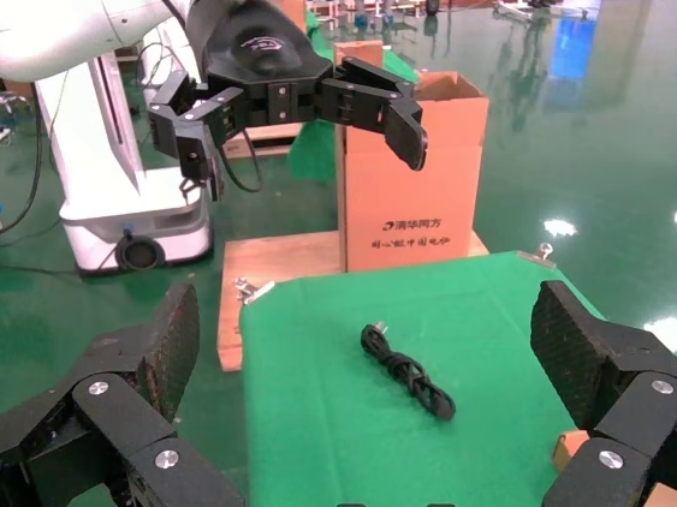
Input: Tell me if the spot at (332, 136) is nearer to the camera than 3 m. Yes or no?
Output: yes
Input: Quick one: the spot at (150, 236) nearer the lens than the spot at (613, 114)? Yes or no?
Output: yes
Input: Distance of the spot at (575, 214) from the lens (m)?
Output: ~2.64 m
